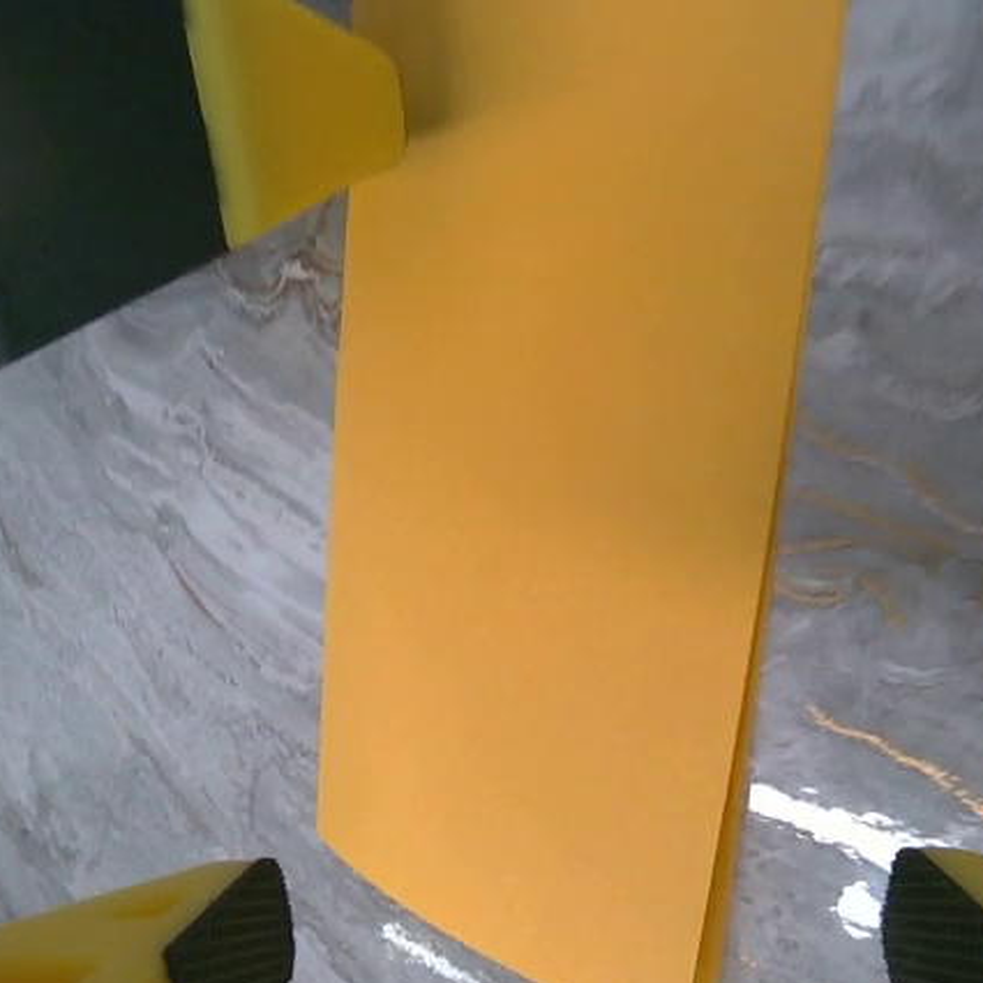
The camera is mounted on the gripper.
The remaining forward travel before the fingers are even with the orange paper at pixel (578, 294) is 80mm.
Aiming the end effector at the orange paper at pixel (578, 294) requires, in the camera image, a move up.
